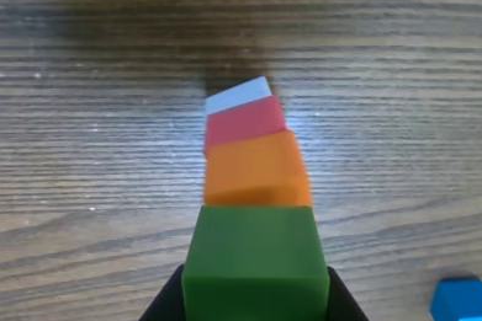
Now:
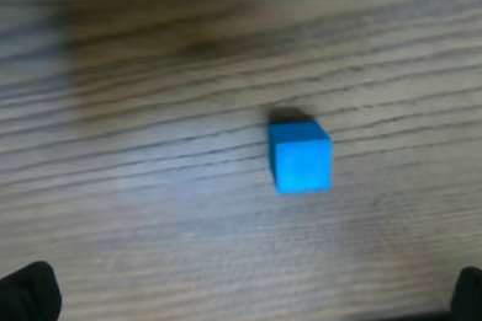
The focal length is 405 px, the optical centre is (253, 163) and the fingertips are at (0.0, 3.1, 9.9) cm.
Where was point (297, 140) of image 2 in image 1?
[474, 314]
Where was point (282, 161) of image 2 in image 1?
out of view
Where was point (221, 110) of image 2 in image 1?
[400, 273]
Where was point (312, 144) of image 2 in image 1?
out of view
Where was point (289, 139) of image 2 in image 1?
[463, 309]
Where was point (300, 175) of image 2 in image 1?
out of view
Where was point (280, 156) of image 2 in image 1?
out of view
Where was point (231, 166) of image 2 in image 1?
[394, 310]
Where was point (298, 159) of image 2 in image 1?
out of view
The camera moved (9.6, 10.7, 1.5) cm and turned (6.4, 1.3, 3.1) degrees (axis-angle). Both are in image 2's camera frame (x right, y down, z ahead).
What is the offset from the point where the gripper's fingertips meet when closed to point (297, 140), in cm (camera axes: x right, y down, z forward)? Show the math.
Same point in image 1: (474, 314)
Lens distortion: small
Corrected for the turn = (474, 314) rotated by (-6.4, -1.3, -3.1) degrees = (482, 353)
Disparity in y = 353 - 140 = 213 px
Pixels from centre = 353 - 163 = 190 px
Depth = (focal length * move down - pixels from centre * move ahead) / disparity = (405 * 10.7 - 190 * 1.5) / 213 = (4333.5 - 285) / 213 = 4048.5 / 213 = 19.0 cm
Right of the camera = (x - centre x) * depth / focal length = (297 - 253) * 19.0 / 405 = 2.1 cm
Down from the camera = (y - centre y) * depth / focal length = (140 - 163) * 19.0 / 405 = -1.1 cm
From the fingertips = (right, down, depth) - fingertips = (2.1, -1.1, 19.0) - (0.0, 3.1, 9.9) = (2.1, -4.2, 9.1) cm
Between the fingers? no
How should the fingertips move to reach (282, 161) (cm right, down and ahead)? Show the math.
Same point in image 1: out of view, so can't triangulate
Depth by eye: about 18.8 cm
Right of the camera = (x - centre x) * depth / focal length = (282 - 253) * 18.8 / 405 = 1.3 cm
Down from the camera = (y - centre y) * depth / focal length = (161 - 163) * 18.8 / 405 = -0.1 cm
From the fingertips = (right, down, depth) - fingertips = (1.3, -0.1, 18.8) - (0.0, 3.1, 9.9) = (1.3, -3.2, 8.9) cm
Between the fingers? no
